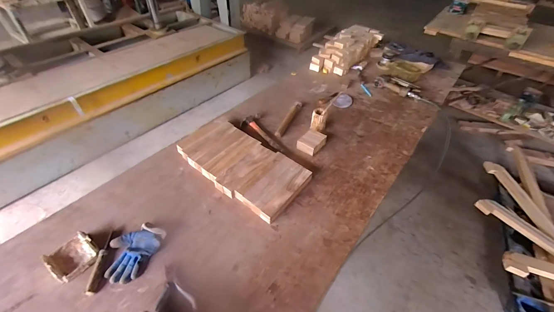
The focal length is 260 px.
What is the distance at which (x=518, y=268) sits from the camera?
1.16 metres

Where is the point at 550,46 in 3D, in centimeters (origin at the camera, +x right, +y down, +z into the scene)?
(202.2, -80.8, 189.3)

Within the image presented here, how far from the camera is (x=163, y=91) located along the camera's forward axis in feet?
6.74

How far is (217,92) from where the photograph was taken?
2407mm

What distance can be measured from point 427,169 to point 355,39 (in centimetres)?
116.3

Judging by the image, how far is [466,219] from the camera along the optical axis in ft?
5.51

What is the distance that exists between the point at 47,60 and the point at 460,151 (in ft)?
10.27

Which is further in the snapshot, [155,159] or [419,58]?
[419,58]

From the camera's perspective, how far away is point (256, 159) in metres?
0.99

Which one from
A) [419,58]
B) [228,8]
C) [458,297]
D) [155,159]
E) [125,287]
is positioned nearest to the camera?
[125,287]

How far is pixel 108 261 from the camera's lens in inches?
28.93

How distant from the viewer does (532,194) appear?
1692 millimetres

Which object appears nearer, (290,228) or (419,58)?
(290,228)

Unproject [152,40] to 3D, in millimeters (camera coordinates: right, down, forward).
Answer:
(-1065, -983, 2188)

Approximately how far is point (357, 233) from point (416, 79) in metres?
1.09

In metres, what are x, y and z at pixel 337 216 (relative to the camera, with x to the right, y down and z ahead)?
(0.203, 0.205, 0.866)

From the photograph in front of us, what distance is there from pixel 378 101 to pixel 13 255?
5.097ft

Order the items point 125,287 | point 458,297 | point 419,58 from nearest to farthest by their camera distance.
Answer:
point 125,287, point 458,297, point 419,58

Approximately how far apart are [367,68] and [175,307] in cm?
153.6

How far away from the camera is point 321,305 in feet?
4.33

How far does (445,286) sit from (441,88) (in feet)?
3.64

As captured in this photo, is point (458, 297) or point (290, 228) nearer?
point (290, 228)

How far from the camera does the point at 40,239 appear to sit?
76.9 centimetres
